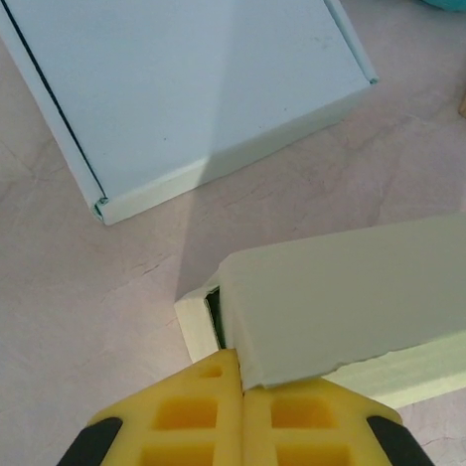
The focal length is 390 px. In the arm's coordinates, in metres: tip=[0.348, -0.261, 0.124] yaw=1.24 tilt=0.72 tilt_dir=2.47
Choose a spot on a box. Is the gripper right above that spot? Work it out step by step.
Box: at (167, 88)
Going straight down, the gripper lands at: (183, 346)
Offset right in the picture ≈ -0.015 m
Offset up in the picture ≈ 0.109 m
Picture right, in the arm's axes = (cos(yaw), sin(yaw)) = (cos(1.24), sin(1.24)) = (0.325, 0.946)
Picture up, in the arm's axes = (-sin(yaw), cos(yaw)) = (-0.946, 0.325)
Move = offset right · picture right + offset up · picture up = -0.015 · (0.325, 0.946) + 0.109 · (-0.946, 0.325) = (-0.108, 0.021) m
New position = tip + move = (0.348, -0.261) + (-0.108, 0.021) = (0.240, -0.240) m
Length of the move = √((-0.108)² + 0.021²) = 0.110 m
Lined up (within 0.02 m)? 0.110 ≥ 0.02, so no
